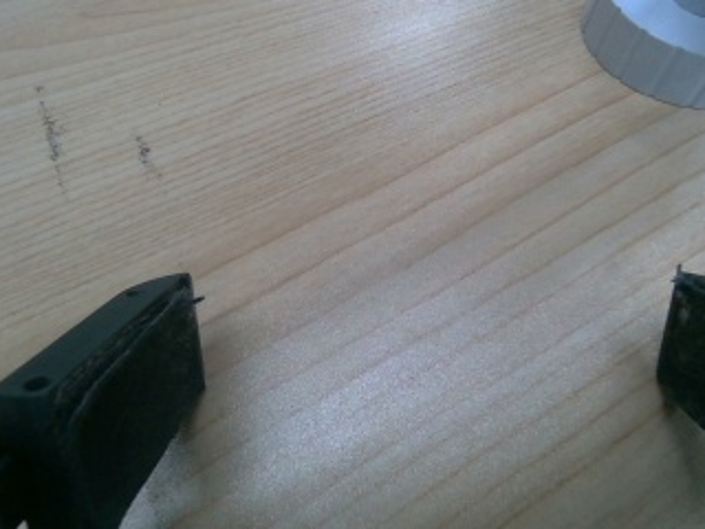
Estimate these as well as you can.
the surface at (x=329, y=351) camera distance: 3.9 in
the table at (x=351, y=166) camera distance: 4.7 in
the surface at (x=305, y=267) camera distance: 4.2 in
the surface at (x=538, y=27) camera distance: 5.5 in
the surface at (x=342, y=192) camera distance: 4.6 in
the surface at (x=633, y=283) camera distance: 4.0 in
